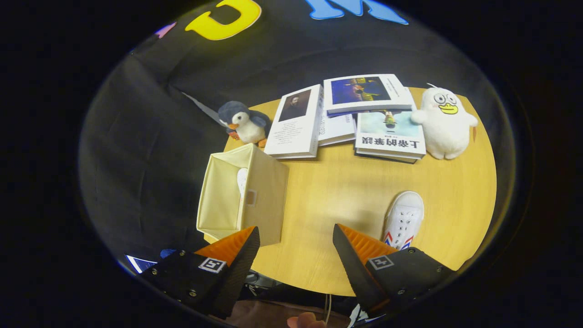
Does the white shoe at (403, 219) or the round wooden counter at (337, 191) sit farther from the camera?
The round wooden counter
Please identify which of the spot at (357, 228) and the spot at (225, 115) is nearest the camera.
The spot at (357, 228)
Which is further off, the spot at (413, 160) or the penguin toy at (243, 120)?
The penguin toy at (243, 120)
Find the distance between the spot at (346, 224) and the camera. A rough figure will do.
Approx. 321 millimeters
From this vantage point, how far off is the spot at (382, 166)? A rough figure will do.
Approx. 335 millimeters
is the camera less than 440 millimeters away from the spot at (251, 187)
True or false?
True
